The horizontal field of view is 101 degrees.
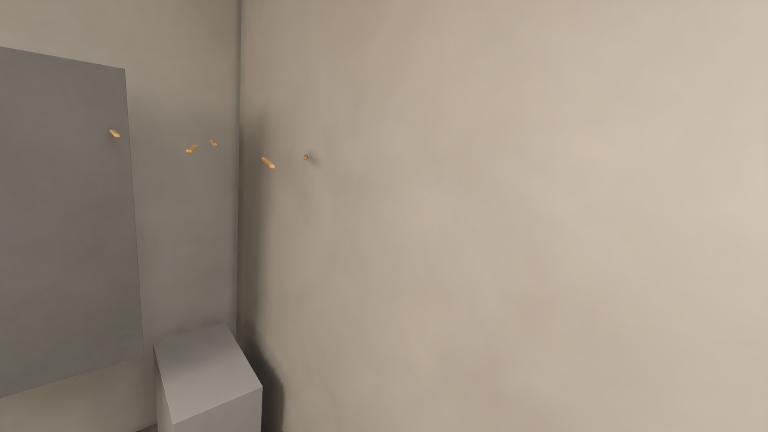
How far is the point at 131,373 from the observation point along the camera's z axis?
60.46 inches

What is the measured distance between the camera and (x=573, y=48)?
1.511 feet

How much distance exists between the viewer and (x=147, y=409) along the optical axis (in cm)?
163.0

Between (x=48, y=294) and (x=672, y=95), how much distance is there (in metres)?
1.470

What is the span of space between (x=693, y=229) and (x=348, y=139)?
2.380ft

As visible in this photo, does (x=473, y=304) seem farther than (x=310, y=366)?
No

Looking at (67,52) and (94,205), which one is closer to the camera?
(94,205)

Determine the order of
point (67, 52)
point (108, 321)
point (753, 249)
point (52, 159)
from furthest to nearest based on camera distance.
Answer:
point (67, 52) → point (108, 321) → point (52, 159) → point (753, 249)

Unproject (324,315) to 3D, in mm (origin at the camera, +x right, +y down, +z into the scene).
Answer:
(-197, 329, 1056)

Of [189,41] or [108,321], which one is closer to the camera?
[108,321]

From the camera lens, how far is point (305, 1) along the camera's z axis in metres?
1.006

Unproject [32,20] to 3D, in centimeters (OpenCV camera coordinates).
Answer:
(-115.7, -64.3, 105.1)

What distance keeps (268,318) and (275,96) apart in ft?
3.113

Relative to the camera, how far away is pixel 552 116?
0.488 metres

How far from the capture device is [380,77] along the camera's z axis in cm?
77.1

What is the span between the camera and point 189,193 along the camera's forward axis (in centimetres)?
148.7

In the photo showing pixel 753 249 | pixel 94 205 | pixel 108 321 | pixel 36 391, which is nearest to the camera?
pixel 753 249

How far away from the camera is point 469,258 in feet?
2.027

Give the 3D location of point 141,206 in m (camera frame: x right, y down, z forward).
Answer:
(-1.048, -0.041, 1.381)

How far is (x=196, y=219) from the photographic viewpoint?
153.7 centimetres

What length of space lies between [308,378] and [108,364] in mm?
661

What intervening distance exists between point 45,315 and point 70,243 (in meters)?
0.225

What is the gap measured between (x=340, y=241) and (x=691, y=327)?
759 mm
